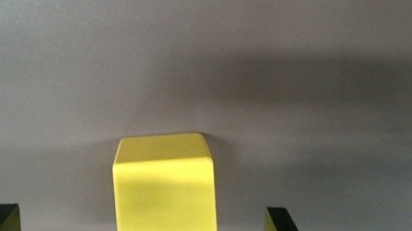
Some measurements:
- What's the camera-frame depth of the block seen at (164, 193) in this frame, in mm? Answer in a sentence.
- The distance between the lens and the block seen at (164, 193) is 207 millimetres.
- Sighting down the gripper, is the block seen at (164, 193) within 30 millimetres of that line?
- Yes.
